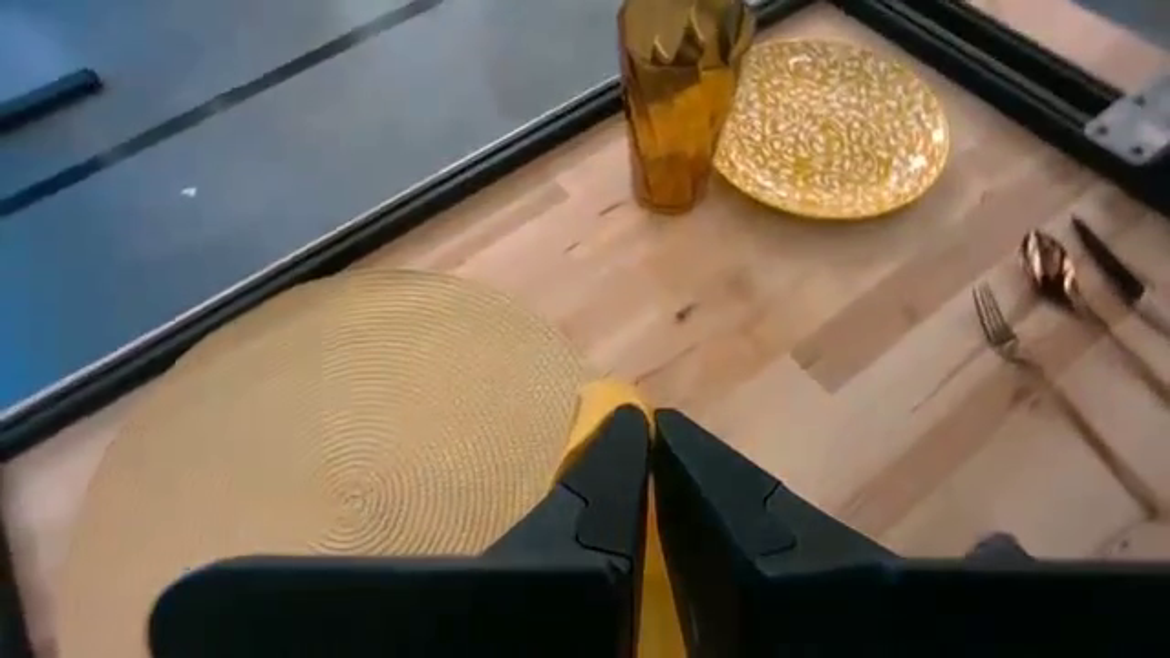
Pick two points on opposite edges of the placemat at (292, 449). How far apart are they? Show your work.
Actual span ≈ 37.0 cm
Endpoints: (78, 517), (582, 358)
Apparent span = √((582 − 78)² + (517 − 358)²) = 528 px
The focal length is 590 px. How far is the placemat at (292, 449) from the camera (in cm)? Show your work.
Distance = focal length × actual span / apparent span = 590 × 37.0 / 528 = 41.3 cm
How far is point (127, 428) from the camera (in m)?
0.437
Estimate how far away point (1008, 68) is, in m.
0.551
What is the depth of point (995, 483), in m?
0.386
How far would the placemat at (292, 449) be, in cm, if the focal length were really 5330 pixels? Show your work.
Distance = focal length × actual span / apparent span = 5330 × 37.0 / 528 = 373.5 cm
